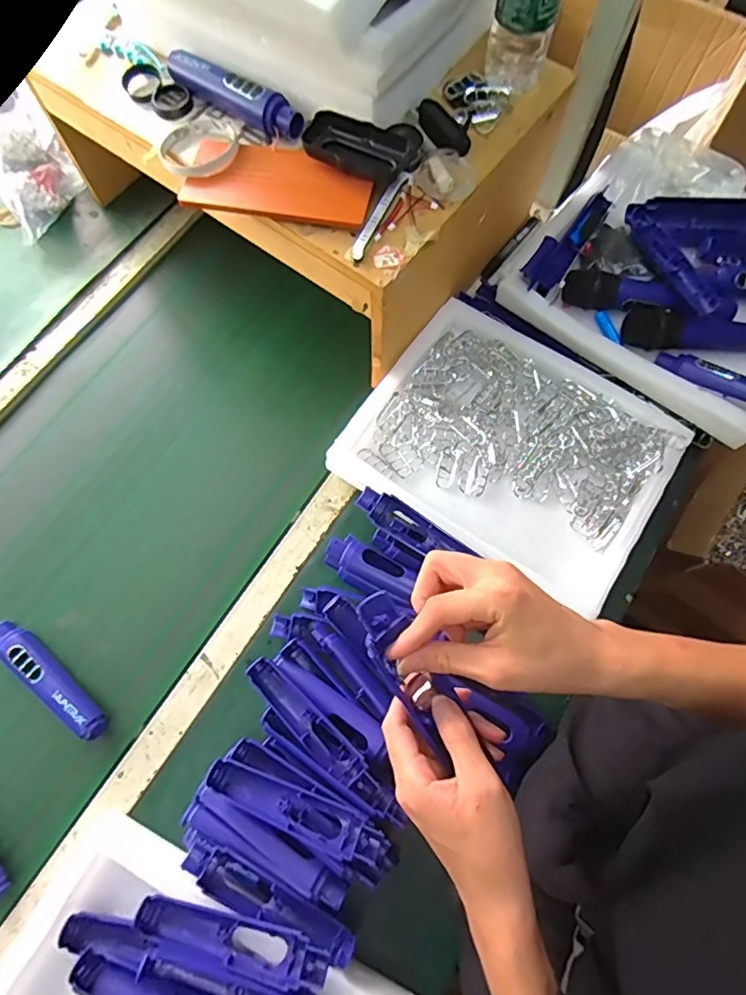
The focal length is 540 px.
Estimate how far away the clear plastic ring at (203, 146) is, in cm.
57.1
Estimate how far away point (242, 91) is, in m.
0.56
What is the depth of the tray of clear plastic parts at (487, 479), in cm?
65.0
